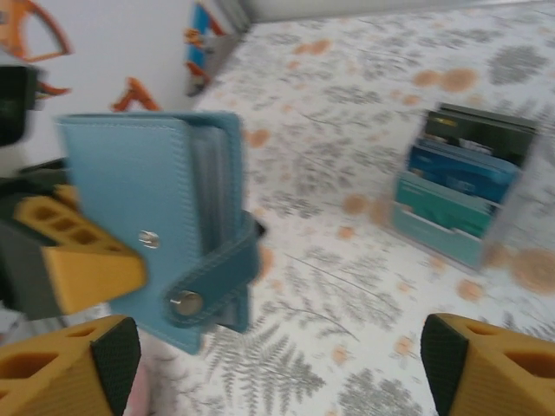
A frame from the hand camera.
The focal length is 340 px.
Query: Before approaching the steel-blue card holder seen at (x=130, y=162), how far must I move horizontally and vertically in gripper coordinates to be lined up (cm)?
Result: 6.0 centimeters to the left; 2.8 centimeters up
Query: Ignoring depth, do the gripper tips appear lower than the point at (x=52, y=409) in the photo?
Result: no
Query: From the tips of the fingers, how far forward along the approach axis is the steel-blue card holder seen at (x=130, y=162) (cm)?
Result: 6.1 centimeters
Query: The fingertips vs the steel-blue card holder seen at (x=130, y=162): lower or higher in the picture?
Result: lower
